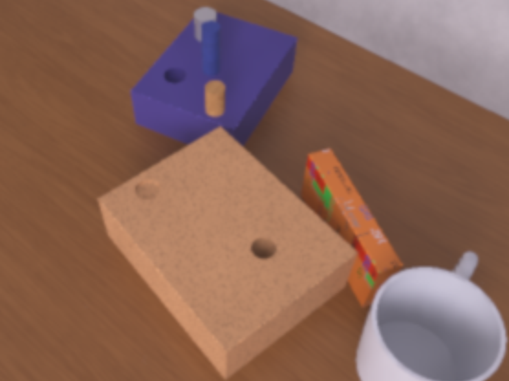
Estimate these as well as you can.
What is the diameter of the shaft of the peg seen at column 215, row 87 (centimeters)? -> 1.7
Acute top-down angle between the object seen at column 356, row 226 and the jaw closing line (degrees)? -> 71
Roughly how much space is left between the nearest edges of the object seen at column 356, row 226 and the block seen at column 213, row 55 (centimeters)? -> 7.2
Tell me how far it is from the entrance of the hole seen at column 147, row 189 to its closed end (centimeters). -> 0.4
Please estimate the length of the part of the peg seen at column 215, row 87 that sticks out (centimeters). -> 2.6
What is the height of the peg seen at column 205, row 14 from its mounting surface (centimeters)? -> 2.4
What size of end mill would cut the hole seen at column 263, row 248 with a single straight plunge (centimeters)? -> 1.9
